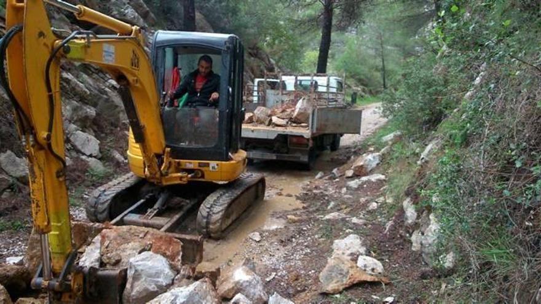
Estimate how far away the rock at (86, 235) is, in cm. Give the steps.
Edges: (71, 228), (102, 228)
True size ≈ 31.3 cm
Size in pixels = 102 − 71 = 31 px
Focal length ≈ 470 px
Distance from the camera = focal length × true size / size in pixels = 470 × 31.3 / 31 = 474.5 cm
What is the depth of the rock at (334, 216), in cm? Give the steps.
Edges: (323, 216), (345, 216)
True size ≈ 30.5 cm
Size in pixels = 345 − 323 = 22 px
Distance from the camera = focal length × true size / size in pixels = 470 × 30.5 / 22 = 651.6 cm
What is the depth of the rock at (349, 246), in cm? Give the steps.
Edges: (331, 247), (365, 247)
True size ≈ 36.7 cm
Size in pixels = 365 − 331 = 34 px
Distance from the camera = focal length × true size / size in pixels = 470 × 36.7 / 34 = 507.3 cm
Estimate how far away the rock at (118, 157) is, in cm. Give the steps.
Edges: (110, 150), (126, 163)
True size ≈ 39.0 cm
Size in pixels = √((126 − 110)² + (163 − 150)²) = 21 px
Distance from the camera = focal length × true size / size in pixels = 470 × 39.0 / 21 = 872.9 cm
